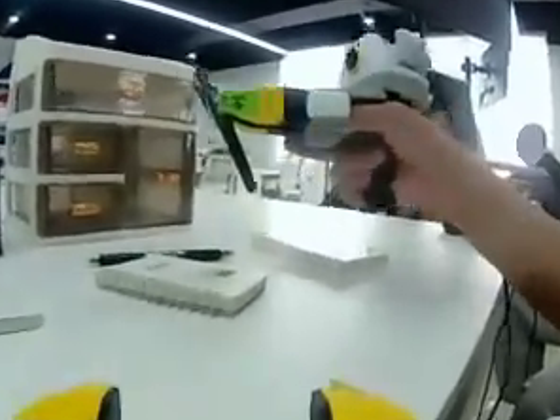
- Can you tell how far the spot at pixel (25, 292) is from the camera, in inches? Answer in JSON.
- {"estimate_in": 8.9}
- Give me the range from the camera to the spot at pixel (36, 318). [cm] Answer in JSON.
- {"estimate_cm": 19.5}
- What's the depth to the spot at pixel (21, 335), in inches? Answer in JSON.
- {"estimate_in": 7.1}
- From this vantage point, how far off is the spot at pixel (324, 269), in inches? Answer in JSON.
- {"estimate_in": 15.4}
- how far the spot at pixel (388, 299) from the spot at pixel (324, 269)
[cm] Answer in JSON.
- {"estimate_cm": 9.3}
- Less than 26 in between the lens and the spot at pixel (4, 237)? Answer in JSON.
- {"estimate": true}
